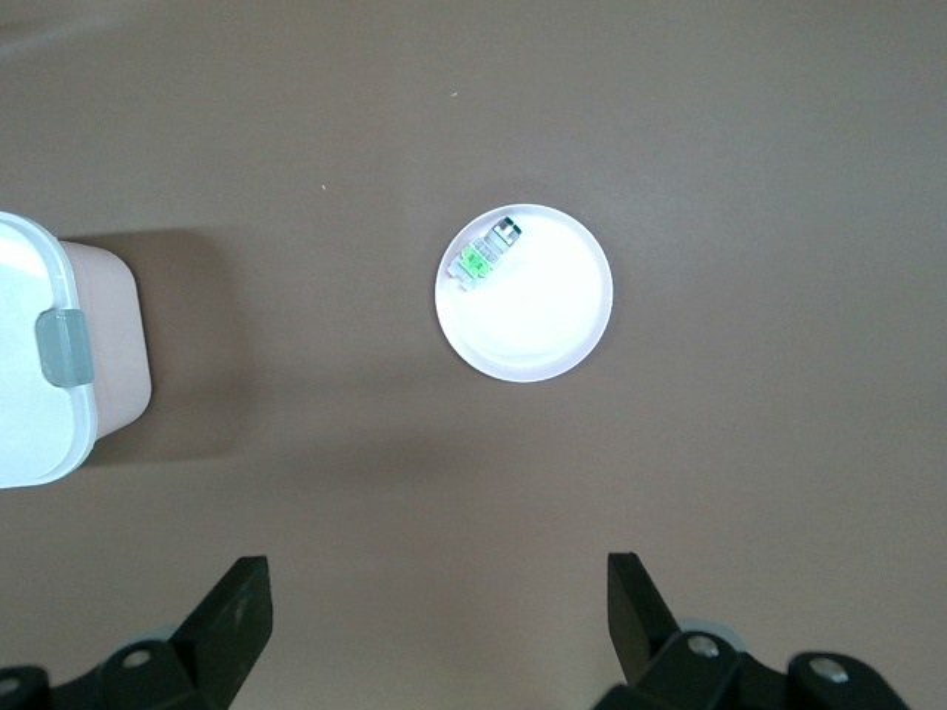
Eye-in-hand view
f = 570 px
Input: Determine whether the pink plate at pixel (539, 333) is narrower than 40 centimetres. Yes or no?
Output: yes
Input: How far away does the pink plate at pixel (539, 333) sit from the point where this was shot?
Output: 61.6 centimetres
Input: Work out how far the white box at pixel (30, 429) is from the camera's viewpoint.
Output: 48.8 centimetres
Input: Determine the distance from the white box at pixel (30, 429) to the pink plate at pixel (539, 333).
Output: 47.8 centimetres
